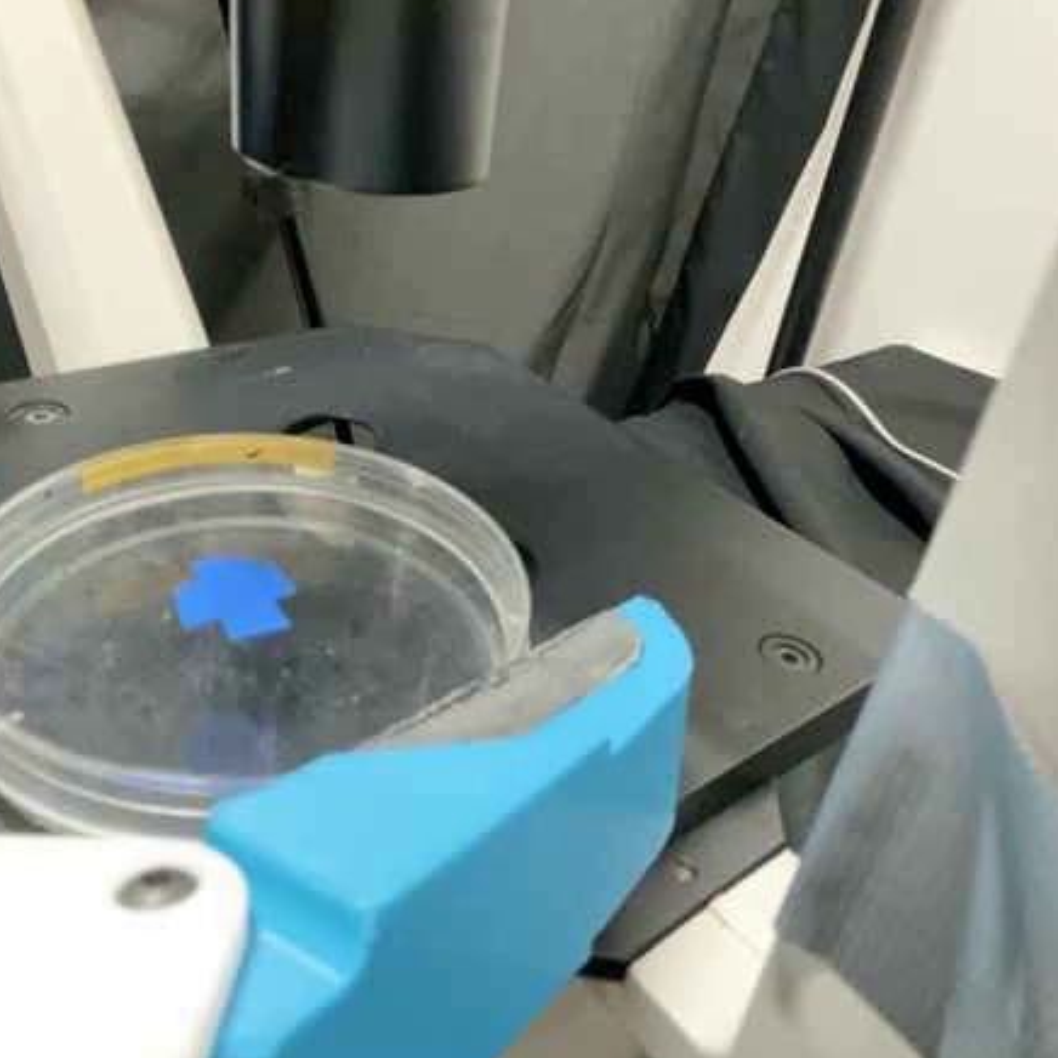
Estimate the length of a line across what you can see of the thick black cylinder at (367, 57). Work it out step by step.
Real size ≈ 4.4 cm
Edge pixels: (234, 57), (501, 57)
Size in the image = 501 − 234 = 267 px
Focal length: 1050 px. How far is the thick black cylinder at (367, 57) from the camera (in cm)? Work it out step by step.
Depth = focal length × real size ÷ size in the image = 1050 × 4.4 ÷ 267 = 17.3 cm
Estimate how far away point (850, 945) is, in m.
0.125
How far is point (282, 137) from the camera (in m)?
0.177
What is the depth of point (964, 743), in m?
0.105
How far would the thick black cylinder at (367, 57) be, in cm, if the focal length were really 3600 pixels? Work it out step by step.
Depth = focal length × real size ÷ size in the image = 3600 × 4.4 ÷ 267 = 59.3 cm
